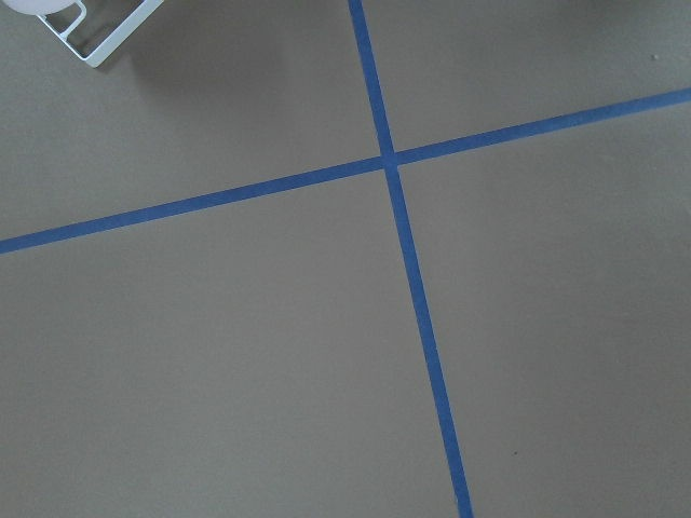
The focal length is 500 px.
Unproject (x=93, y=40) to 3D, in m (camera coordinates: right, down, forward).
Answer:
(-0.193, -0.169, 0.382)

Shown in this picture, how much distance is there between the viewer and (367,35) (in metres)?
0.38

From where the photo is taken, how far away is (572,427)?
0.37m

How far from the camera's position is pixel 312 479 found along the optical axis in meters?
0.37

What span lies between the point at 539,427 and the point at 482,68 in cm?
26.9

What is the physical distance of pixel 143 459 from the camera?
1.243ft

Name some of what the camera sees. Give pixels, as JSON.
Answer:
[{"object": "white wire rack", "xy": [97, 43]}]

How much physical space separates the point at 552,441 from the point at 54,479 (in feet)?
1.23

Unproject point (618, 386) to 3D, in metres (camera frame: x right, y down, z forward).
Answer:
(0.198, 0.091, 0.365)

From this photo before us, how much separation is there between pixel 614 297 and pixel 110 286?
14.80 inches

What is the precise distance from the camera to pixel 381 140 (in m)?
0.38

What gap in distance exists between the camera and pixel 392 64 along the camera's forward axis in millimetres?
377

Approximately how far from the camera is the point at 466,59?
37.5cm

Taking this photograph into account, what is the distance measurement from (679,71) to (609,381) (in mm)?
234

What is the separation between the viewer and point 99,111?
38.6cm
